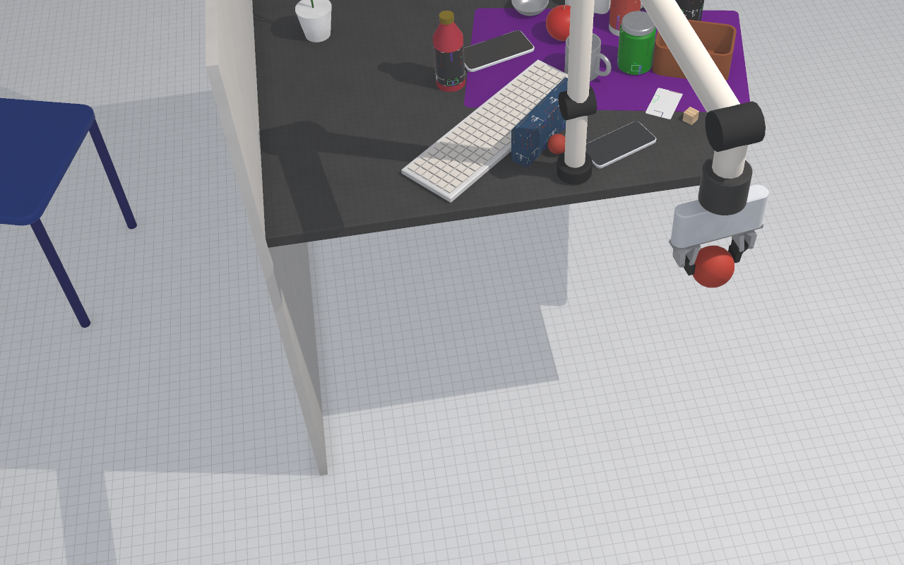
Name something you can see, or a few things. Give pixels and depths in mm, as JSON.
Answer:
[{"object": "keyboard", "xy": [482, 135], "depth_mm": 2232}, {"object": "box", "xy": [538, 128], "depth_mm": 2147}]

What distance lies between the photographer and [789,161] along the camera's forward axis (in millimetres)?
3387

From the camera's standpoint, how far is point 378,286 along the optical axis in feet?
10.324

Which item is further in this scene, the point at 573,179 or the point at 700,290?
the point at 700,290

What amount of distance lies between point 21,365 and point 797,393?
6.836ft

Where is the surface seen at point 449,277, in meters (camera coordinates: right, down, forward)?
(-0.007, -0.013, 3.154)

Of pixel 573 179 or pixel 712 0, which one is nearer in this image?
pixel 573 179

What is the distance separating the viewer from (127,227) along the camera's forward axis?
131.75 inches

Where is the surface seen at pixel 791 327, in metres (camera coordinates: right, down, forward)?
(0.918, 0.121, 2.980)

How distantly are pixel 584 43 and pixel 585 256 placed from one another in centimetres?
132.8

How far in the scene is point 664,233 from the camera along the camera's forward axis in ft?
10.571

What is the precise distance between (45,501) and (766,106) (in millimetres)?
2449

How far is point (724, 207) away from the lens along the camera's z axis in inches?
56.93

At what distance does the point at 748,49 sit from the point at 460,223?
1.240 meters

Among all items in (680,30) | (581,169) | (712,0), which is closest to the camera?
(680,30)

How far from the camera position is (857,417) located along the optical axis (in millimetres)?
2788

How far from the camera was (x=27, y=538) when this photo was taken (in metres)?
2.686

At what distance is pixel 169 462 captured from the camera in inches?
110.45
